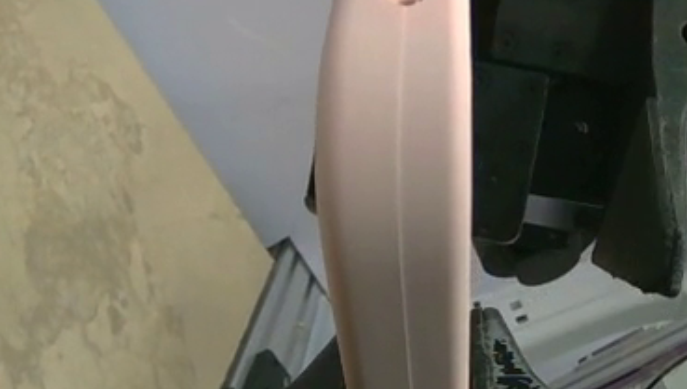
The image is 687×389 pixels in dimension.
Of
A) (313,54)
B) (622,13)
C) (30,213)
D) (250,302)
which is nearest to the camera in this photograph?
(622,13)

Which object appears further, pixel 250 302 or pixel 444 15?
pixel 250 302

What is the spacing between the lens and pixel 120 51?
73.2 cm

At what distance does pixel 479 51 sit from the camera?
0.742 feet

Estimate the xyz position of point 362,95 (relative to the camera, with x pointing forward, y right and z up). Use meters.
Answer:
(0.067, 0.002, 0.008)

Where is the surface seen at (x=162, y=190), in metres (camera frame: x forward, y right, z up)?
(0.672, -0.141, 0.003)

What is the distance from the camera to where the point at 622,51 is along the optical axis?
8.57 inches

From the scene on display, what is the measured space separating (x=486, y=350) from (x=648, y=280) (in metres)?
0.055

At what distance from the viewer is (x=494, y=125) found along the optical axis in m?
0.219

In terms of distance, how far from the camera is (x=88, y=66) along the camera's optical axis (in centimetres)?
66.4

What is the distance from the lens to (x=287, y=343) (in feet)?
2.367

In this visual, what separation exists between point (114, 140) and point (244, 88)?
0.179 m

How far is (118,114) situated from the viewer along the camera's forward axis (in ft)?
2.207

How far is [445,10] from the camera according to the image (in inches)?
2.83

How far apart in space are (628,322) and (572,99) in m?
0.341

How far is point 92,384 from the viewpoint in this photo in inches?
18.80

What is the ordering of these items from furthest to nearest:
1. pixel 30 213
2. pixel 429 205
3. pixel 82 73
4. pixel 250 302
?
1. pixel 250 302
2. pixel 82 73
3. pixel 30 213
4. pixel 429 205

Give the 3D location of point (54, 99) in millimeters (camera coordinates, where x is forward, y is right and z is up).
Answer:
(595, -197, 66)

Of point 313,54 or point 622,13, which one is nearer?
point 622,13

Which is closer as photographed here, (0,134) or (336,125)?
(336,125)

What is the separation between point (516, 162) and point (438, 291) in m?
0.155

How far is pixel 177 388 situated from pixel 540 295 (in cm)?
24.7
